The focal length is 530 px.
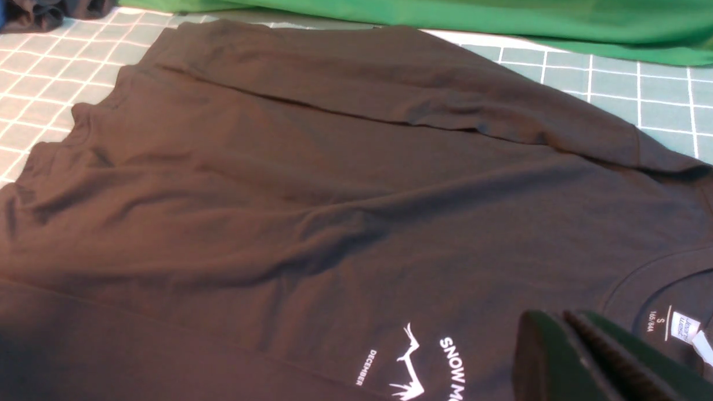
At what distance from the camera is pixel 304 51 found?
62.0 centimetres

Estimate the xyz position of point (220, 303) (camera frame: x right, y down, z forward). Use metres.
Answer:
(-0.112, 0.085, 0.437)

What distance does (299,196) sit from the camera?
1.619ft

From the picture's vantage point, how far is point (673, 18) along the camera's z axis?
1.838ft

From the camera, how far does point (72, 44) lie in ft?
2.438

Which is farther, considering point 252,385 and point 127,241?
point 127,241

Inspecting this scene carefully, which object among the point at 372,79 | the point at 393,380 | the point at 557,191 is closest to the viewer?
the point at 393,380

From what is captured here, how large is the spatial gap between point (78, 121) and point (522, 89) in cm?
48.7

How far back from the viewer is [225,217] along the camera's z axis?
0.488m

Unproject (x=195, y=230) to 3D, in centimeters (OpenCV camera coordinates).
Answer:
(-14.8, 2.8, 48.6)

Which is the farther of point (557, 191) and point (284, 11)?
point (284, 11)

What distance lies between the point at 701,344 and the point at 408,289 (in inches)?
8.43

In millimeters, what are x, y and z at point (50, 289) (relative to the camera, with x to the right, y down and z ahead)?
(-270, 79, 471)

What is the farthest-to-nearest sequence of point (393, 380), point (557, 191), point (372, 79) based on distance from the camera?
point (372, 79)
point (557, 191)
point (393, 380)

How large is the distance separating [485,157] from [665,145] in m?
0.171

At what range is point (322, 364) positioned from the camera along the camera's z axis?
395 millimetres

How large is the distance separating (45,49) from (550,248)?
71.5 cm

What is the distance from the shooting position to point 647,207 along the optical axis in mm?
453

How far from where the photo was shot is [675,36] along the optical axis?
1.859 feet

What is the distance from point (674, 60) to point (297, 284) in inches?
18.39

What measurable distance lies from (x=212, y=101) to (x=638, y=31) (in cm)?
47.4

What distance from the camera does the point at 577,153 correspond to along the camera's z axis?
1.612 feet
